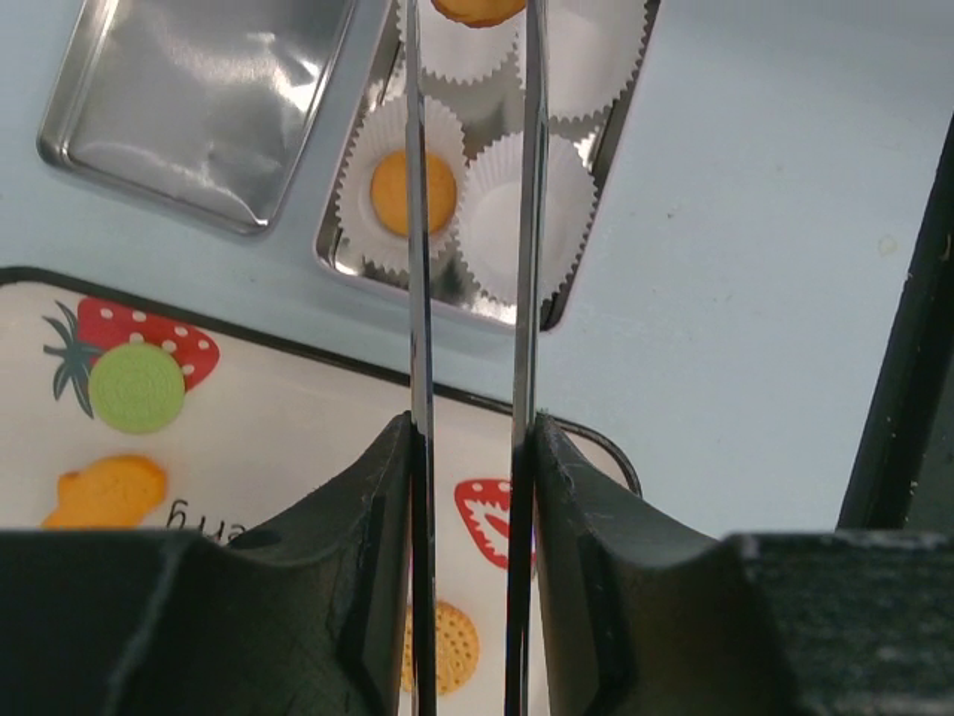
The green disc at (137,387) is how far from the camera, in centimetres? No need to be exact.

About 28 cm.

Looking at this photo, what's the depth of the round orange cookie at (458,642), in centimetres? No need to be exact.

About 29 cm.

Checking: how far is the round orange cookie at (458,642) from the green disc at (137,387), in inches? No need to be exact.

About 8 in.

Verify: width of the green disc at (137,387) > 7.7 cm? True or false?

False.

